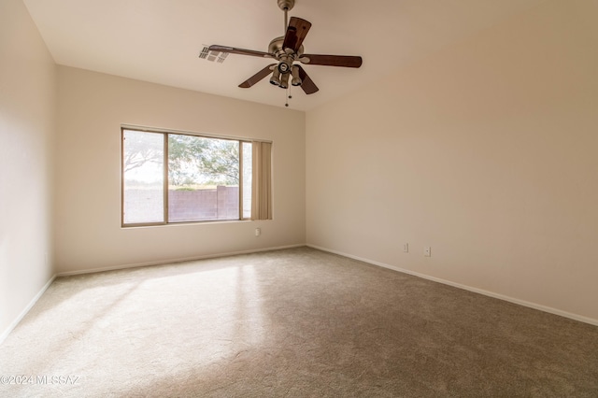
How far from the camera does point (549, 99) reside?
246 cm

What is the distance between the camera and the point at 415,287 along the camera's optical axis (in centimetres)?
316

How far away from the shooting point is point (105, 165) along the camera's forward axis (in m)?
3.83

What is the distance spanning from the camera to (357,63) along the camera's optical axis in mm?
2646

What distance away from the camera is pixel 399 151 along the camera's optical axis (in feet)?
12.4

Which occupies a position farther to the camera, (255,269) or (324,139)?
(324,139)

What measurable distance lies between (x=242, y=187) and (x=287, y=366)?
3.69 meters

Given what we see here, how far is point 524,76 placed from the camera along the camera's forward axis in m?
2.61

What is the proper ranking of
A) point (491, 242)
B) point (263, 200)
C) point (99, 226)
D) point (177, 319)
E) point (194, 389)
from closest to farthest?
point (194, 389) → point (177, 319) → point (491, 242) → point (99, 226) → point (263, 200)

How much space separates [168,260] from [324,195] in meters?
2.84

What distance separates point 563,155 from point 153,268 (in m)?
4.84

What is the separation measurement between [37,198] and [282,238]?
11.6 feet

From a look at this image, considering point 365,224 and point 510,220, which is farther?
point 365,224

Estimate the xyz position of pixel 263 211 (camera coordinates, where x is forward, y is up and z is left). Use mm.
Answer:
(5117, -234, 651)

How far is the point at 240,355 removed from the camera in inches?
72.3

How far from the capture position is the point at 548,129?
8.10ft

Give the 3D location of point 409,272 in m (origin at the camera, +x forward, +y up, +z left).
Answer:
(3.66, -0.97, -1.47)

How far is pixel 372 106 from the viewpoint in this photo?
4160mm

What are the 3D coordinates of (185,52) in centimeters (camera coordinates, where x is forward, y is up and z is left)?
(329, 174, 135)

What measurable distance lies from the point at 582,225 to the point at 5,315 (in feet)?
15.2

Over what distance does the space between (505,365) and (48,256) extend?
4534mm

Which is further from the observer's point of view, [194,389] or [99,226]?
[99,226]

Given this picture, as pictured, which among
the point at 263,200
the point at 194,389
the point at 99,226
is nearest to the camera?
the point at 194,389
